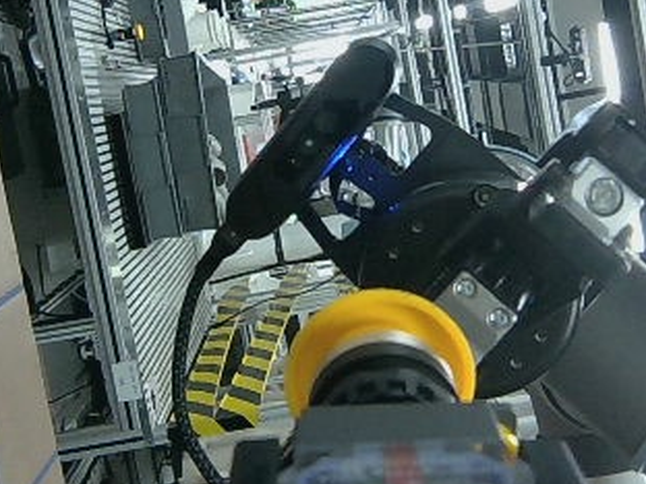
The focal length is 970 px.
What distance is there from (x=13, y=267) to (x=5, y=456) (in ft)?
0.77

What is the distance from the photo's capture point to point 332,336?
0.20 meters

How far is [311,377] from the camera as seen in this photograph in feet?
0.66

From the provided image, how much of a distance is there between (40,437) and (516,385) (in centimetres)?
103.0

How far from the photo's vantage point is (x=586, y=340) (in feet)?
1.49

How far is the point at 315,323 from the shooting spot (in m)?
0.21

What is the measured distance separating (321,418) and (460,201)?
0.512ft

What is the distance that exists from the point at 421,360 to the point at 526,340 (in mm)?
117

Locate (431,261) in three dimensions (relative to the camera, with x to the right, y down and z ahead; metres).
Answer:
(0.033, 0.006, 0.294)

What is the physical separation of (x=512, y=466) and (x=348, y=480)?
0.077ft

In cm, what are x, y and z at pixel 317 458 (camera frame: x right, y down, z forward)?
(-0.1, 3.1, 14.4)

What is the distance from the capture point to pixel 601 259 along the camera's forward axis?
0.27 meters

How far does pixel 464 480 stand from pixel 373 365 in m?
0.05

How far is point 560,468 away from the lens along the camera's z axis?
0.14 m

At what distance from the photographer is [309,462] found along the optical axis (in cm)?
14.3

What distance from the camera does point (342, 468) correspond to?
5.58 inches

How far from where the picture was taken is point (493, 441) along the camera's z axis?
14.7 centimetres

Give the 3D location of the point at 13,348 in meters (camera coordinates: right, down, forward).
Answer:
(-0.372, 0.127, 1.189)
